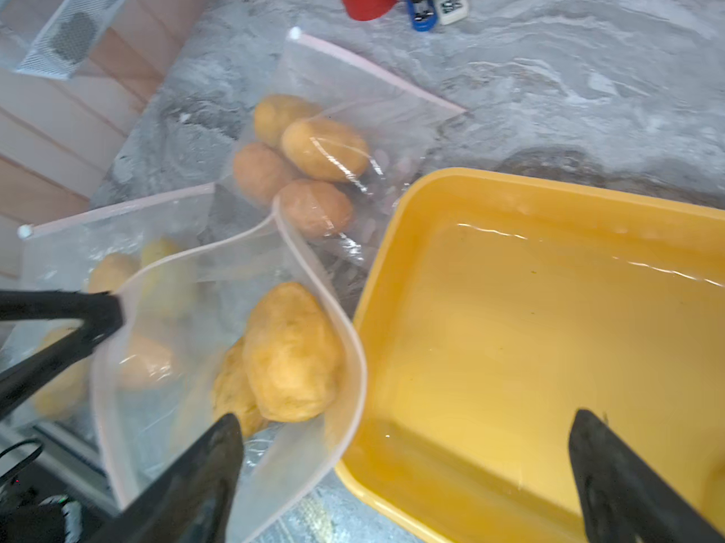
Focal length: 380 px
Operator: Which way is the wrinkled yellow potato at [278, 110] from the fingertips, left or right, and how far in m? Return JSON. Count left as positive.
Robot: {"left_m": 0.150}
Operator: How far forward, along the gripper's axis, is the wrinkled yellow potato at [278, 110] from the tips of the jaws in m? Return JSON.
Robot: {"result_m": 0.369}
